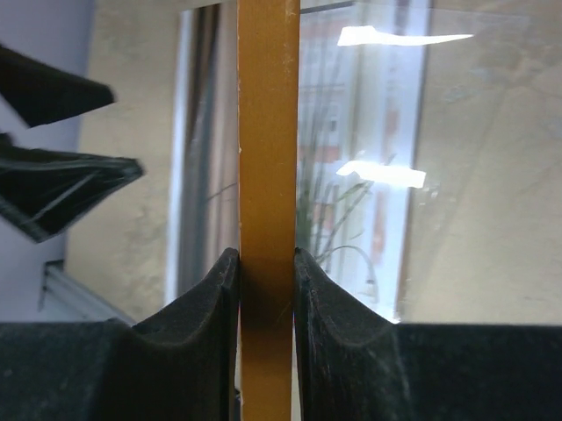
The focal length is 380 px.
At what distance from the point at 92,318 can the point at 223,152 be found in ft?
1.237

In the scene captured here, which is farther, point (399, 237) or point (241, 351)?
point (399, 237)

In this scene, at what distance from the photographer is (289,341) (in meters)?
0.140

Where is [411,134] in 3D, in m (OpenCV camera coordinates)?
(0.115, -0.067, 0.341)

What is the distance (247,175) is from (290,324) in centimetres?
5.6

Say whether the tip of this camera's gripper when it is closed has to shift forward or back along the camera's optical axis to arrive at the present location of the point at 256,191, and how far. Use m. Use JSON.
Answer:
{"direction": "back", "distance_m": 0.019}

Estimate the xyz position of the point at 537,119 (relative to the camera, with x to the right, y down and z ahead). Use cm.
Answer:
(19.6, -6.9, 29.4)

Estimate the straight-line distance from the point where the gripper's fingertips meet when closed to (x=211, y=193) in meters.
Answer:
0.324

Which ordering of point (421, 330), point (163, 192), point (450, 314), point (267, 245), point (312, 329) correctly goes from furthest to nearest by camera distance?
point (163, 192) → point (450, 314) → point (267, 245) → point (312, 329) → point (421, 330)

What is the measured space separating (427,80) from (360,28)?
3.22 inches

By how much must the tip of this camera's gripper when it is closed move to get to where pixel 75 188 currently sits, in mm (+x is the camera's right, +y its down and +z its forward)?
(-130, -33, 99)

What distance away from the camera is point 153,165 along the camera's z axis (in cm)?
51.6

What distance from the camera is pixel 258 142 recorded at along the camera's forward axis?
0.421ft

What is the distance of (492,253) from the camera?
0.313m

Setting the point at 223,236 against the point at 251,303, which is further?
the point at 223,236

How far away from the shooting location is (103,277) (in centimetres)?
59.0

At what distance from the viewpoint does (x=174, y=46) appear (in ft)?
1.596

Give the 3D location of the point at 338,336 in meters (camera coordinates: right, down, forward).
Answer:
(0.009, 0.021, 0.062)

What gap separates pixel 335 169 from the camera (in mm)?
378

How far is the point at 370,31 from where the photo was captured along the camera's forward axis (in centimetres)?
35.5

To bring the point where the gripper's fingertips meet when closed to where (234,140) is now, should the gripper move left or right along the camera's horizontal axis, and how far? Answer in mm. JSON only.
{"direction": "left", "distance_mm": 48}

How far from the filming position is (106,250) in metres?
0.581

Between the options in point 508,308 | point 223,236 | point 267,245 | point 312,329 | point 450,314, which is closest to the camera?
point 312,329

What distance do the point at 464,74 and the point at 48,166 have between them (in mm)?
317

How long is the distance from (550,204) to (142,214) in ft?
1.531

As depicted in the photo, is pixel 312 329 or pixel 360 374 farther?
pixel 312 329

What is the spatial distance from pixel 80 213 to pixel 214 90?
0.247 metres
